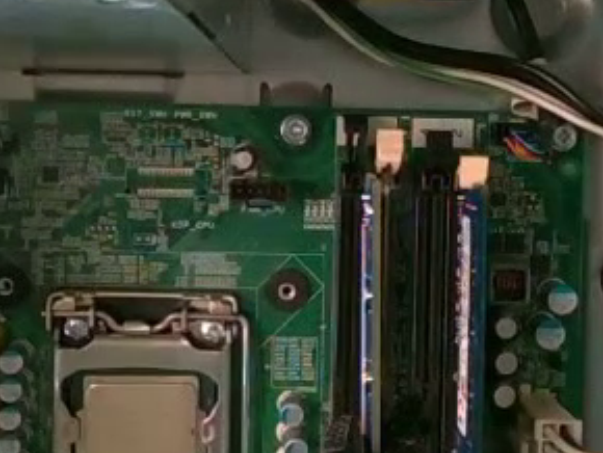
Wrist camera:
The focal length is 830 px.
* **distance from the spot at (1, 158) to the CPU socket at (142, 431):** 8 centimeters
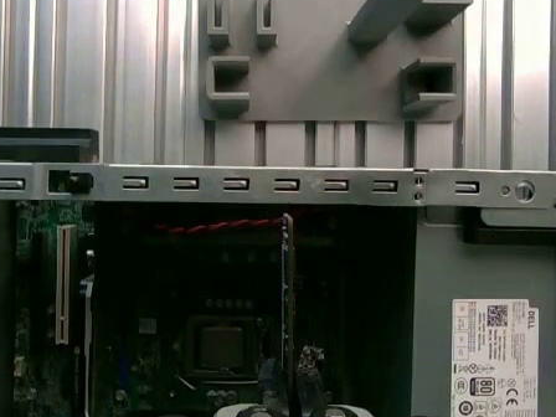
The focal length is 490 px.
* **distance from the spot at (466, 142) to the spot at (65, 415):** 37 centimeters
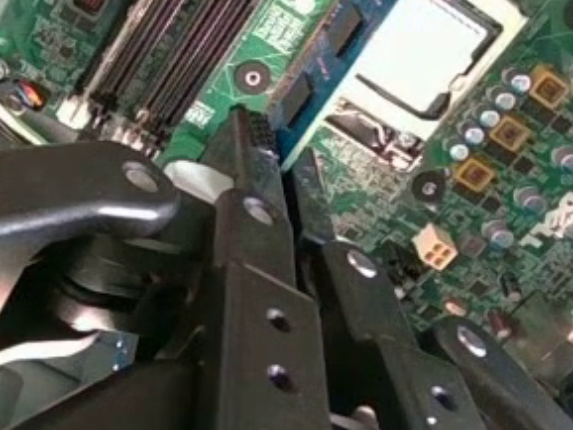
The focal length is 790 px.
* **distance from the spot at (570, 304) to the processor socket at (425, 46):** 13 centimeters
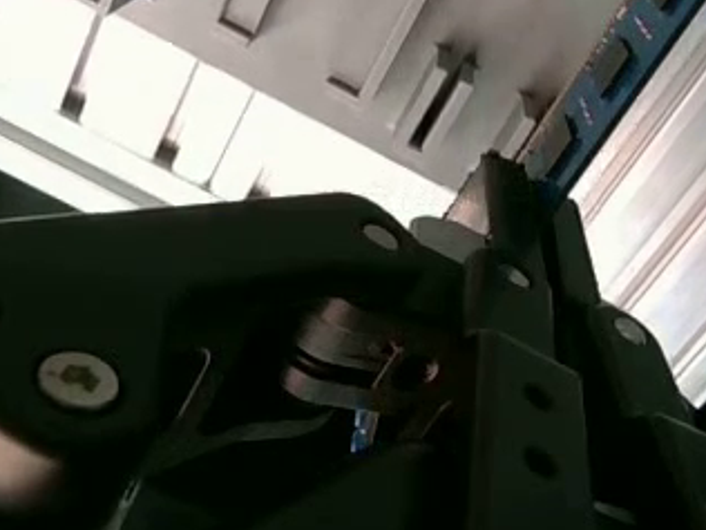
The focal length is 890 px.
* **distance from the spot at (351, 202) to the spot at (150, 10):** 24 centimeters
